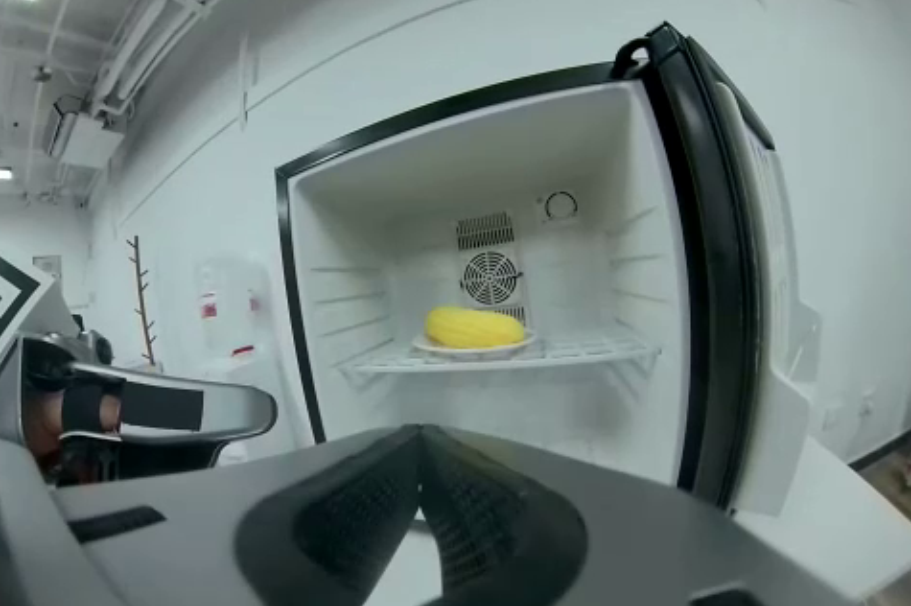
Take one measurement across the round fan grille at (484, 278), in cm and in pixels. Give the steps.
Physical size ≈ 8.4 cm
Edge pixels: (463, 278), (516, 278)
Size in the image = 516 − 463 = 53 px
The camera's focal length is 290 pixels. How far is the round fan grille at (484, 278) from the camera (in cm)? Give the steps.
Depth = focal length × physical size ÷ size in the image = 290 × 8.4 ÷ 53 = 46.0 cm
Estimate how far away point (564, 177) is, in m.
0.379
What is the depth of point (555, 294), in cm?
41.3
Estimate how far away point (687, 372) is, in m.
0.183
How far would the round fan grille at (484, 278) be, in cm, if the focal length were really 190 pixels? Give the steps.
Depth = focal length × physical size ÷ size in the image = 190 × 8.4 ÷ 53 = 30.1 cm
